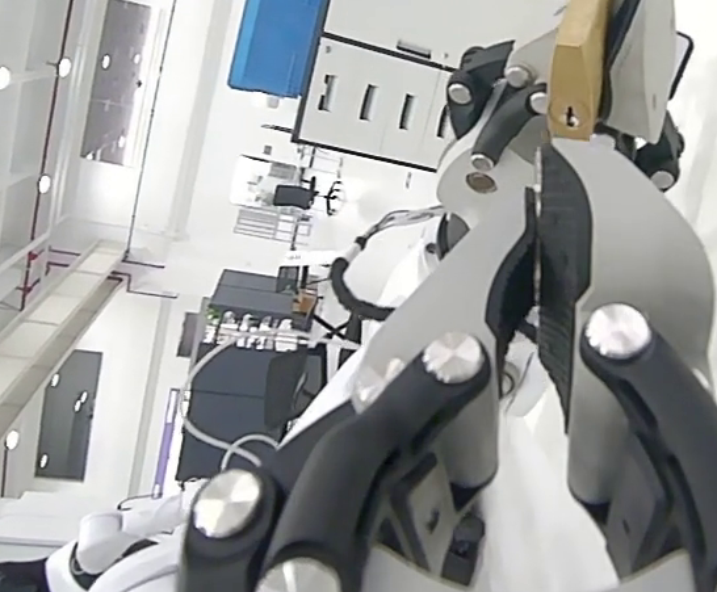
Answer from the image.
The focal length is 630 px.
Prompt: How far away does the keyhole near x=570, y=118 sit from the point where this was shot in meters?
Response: 0.15 m

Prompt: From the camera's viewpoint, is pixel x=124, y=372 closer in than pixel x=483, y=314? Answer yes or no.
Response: No

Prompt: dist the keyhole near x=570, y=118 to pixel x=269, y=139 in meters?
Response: 5.74 m

